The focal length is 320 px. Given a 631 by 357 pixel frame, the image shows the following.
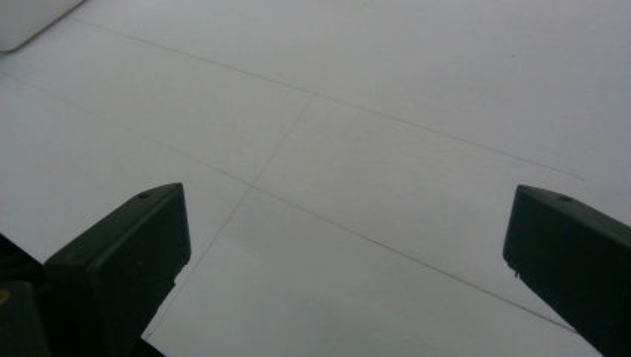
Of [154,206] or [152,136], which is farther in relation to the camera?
[152,136]

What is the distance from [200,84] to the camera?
282 mm

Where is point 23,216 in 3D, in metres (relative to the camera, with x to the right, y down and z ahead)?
(-0.212, 0.027, 0.234)

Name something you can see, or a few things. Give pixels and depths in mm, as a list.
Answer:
- white bin (26, 23): 333 mm

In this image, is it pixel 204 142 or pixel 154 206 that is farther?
pixel 204 142

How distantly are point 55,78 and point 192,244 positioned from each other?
24.4cm

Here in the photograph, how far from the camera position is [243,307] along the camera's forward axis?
183 mm

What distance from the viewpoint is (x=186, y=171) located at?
0.774 ft

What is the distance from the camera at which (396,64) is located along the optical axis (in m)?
0.266

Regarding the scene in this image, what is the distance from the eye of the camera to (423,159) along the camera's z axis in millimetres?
218

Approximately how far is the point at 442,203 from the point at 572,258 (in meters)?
0.131

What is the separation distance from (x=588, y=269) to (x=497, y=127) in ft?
0.589

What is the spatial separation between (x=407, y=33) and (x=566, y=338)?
0.808ft

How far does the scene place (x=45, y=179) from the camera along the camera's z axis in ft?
0.816

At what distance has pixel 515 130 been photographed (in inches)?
8.71

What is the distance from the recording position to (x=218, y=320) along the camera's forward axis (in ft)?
0.595

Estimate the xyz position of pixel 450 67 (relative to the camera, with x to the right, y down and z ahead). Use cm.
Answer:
(10.9, -8.9, 25.7)

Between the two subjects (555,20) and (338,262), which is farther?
(555,20)
